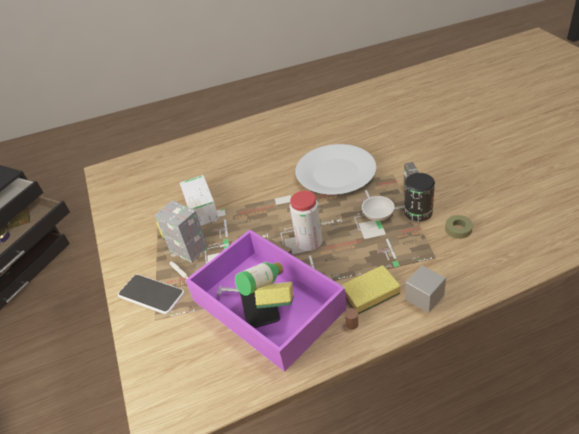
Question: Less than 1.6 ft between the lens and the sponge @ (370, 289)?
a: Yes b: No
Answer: b

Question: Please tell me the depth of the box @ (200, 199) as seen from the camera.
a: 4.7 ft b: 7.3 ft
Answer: a

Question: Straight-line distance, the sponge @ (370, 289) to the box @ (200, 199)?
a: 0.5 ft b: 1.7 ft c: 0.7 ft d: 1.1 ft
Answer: b

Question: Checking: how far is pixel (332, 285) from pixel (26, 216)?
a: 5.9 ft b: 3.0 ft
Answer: a

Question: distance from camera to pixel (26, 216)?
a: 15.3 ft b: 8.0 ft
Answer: b

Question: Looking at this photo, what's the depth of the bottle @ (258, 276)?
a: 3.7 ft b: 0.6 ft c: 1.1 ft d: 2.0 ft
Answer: a

